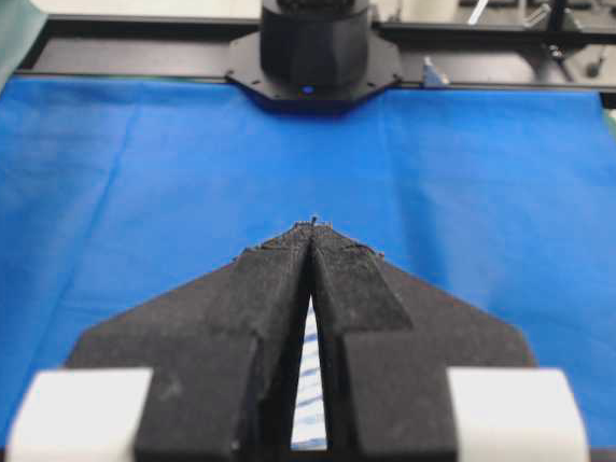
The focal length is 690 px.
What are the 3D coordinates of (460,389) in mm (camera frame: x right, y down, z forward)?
(18, 19, 83)

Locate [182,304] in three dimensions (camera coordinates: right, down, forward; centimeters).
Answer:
(-1.9, 1.1, 10.5)

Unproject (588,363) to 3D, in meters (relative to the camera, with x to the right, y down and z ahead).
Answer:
(0.204, 0.096, 0.499)

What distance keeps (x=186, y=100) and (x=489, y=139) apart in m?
0.351

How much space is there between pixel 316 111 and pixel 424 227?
226 mm

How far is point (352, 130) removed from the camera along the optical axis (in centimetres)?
76.7

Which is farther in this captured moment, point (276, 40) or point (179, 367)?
point (276, 40)

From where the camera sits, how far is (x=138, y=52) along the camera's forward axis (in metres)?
0.910

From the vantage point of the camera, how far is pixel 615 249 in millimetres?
612

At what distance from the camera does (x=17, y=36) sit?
812mm

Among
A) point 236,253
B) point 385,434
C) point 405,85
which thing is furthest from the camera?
point 405,85

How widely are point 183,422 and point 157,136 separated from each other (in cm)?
69.8

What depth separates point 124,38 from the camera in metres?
0.946

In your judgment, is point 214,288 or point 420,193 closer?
point 214,288

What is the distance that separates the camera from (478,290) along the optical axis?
0.561m

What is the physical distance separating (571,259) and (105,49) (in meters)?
0.652

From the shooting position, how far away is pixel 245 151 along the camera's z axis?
0.732 meters

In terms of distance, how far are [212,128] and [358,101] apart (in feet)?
0.551

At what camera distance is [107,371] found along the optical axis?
8.0cm

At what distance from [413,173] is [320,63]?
0.583 ft

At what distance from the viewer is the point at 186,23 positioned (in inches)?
36.87

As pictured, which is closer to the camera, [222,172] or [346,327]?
[346,327]

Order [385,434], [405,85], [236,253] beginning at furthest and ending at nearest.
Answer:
1. [405,85]
2. [236,253]
3. [385,434]
